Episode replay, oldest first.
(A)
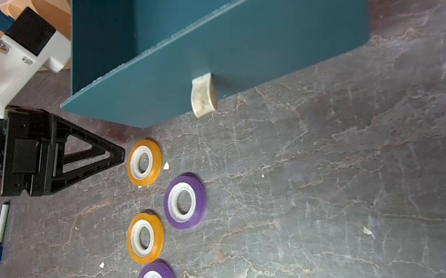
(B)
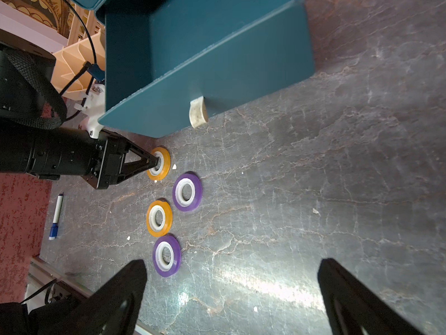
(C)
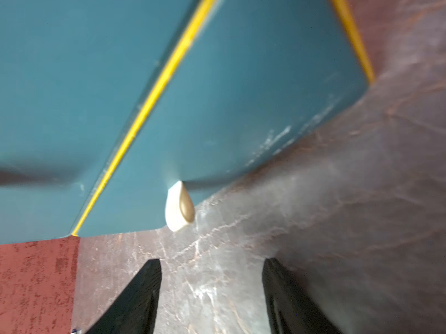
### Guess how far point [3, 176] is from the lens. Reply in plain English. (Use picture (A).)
By my estimate, point [3, 176] is 21.3 centimetres from the camera.

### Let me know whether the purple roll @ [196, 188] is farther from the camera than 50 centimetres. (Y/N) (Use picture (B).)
N

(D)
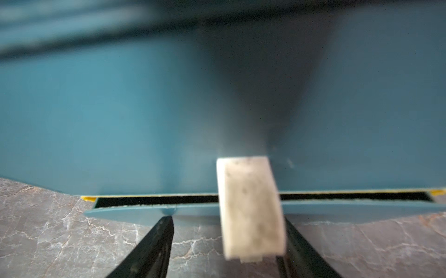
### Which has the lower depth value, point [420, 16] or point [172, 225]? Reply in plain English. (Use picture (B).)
For point [420, 16] versus point [172, 225], closer to the camera is point [420, 16].

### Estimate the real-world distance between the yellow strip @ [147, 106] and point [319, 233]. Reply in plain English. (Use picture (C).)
The distance separating the yellow strip @ [147, 106] and point [319, 233] is roughly 8.6 centimetres.

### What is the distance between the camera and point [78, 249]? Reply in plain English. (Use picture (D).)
From the lens, point [78, 249] is about 14.4 centimetres away.

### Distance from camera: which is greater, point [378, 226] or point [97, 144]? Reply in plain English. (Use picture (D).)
Of the pair point [378, 226] and point [97, 144], the one farther out is point [378, 226].

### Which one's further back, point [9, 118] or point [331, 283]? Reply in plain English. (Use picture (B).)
Given point [9, 118] and point [331, 283], the farther one from the lens is point [9, 118].

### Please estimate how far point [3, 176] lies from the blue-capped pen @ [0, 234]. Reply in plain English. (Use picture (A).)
The straight-line distance between point [3, 176] and the blue-capped pen @ [0, 234] is 41.8 centimetres.

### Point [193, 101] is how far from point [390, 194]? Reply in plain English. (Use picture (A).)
A straight line from point [390, 194] to point [193, 101] would be 15.5 centimetres long.

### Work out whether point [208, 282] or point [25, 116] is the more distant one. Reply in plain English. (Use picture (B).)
Of the two, point [208, 282] and point [25, 116], the farther is point [208, 282].

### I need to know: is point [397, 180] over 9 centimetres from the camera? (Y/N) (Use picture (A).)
Y

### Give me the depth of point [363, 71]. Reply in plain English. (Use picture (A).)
The camera is separated from point [363, 71] by 21.1 centimetres.

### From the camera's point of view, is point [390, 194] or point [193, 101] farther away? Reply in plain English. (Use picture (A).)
When point [193, 101] and point [390, 194] are compared by camera distance, the farther is point [390, 194].

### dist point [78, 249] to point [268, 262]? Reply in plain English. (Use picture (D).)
The vector from point [78, 249] to point [268, 262] has a length of 17.0 centimetres.

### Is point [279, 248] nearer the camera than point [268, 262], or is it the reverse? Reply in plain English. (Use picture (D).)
Between point [279, 248] and point [268, 262], the one that comes first in depth is point [279, 248].

